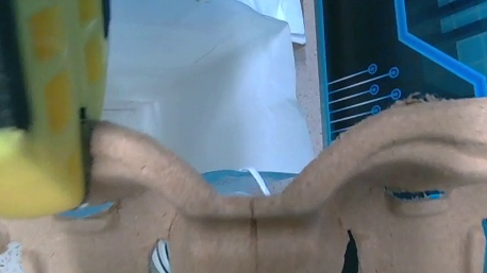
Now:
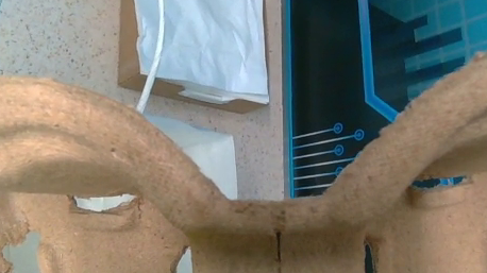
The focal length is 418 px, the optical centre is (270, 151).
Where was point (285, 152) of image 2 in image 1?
[321, 97]
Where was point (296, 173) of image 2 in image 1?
[332, 117]
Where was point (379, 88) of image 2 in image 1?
[412, 25]
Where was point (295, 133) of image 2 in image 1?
[329, 78]
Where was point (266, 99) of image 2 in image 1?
[303, 39]
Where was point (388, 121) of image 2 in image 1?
[422, 56]
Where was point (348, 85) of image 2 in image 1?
[380, 26]
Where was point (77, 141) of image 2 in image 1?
moved
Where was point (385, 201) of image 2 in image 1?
moved
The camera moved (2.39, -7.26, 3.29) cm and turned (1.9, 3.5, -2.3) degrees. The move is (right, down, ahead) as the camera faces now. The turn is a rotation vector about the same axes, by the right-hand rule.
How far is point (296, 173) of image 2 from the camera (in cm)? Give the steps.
In image 1: (332, 117)
Lens distortion: small
Without the rotation = (332, 117) rotated by (-1.9, -3.5, 2.3) degrees = (307, 133)
Parallax in y = 133 - 173 = -40 px
Pixels from centre = 133 - 151 = -18 px
Depth = (focal length * move down - pixels from centre * move ahead) / parallax = (418 * (-7.26) - (-18) * 3.29) / (-40) = (-3034.68 - (-59.22)) / (-40) = -2975.46 / (-40) = 74.4 cm
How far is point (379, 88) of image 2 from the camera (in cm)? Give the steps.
In image 1: (412, 25)
Lens distortion: small
Without the rotation = (412, 25) rotated by (-1.9, -3.5, 2.3) degrees = (387, 47)
Parallax in y = 47 - 88 = -41 px
Pixels from centre = 47 - 151 = -104 px
Depth = (focal length * move down - pixels from centre * move ahead) / parallax = (418 * (-7.26) - (-104) * 3.29) / (-41) = (-3034.68 - (-342.16)) / (-41) = -2692.52 / (-41) = 65.7 cm
